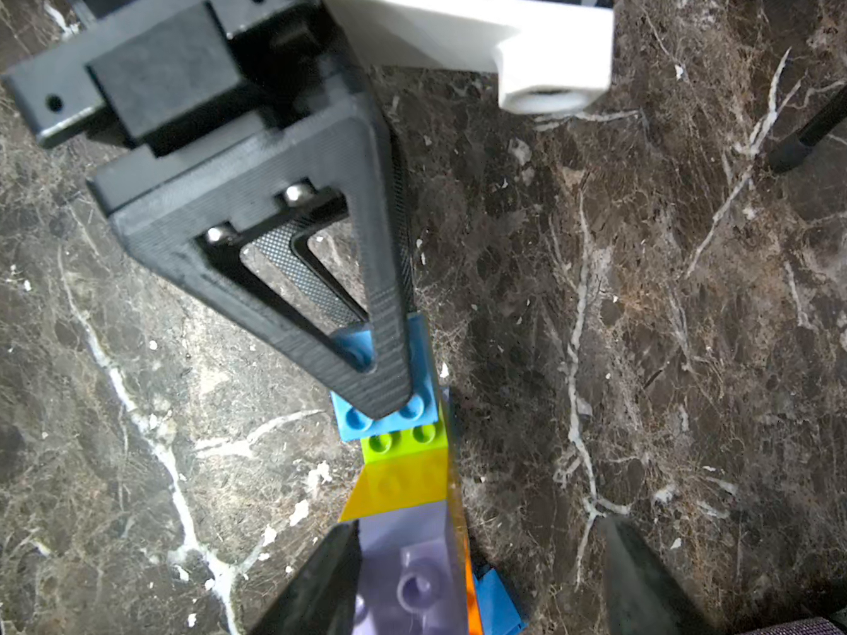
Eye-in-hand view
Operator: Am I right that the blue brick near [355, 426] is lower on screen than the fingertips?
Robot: No.
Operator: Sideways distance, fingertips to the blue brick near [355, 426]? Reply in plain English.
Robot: The lateral move that lines the hand up with the blue brick near [355, 426] is 1.5 inches to the left.
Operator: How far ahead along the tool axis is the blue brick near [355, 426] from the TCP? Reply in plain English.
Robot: For the fingertips to be even with the blue brick near [355, 426], the arm must advance 1.6 inches.
